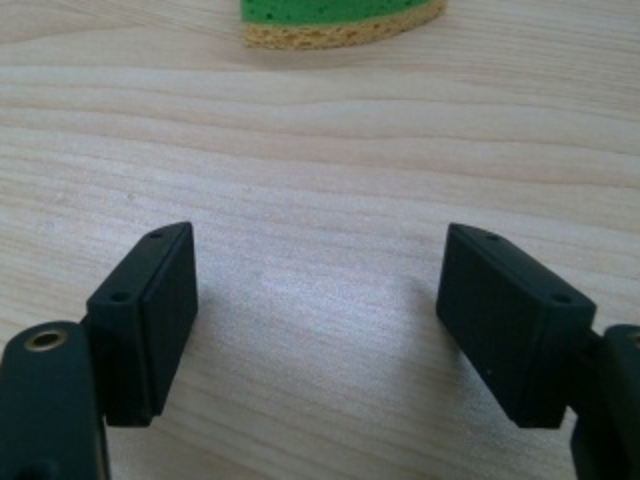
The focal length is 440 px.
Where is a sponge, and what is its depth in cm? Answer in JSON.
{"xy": [289, 25], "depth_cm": 14.5}
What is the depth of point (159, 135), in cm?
13.4
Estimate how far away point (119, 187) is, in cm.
12.5
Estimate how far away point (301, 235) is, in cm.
11.8
